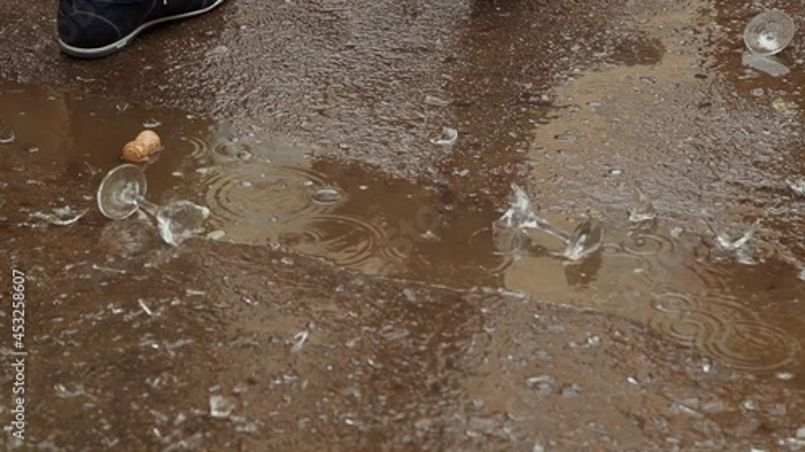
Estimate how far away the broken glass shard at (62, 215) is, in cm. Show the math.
Edges: (30, 218), (87, 208)
Actual size ≈ 14.5 cm
Size in the image = √((87 − 30)² + (218 − 208)²) = 58 px
Focal length ≈ 1110 px
Distance from the camera = focal length × actual size ÷ size in the image = 1110 × 14.5 ÷ 58 = 277.5 cm
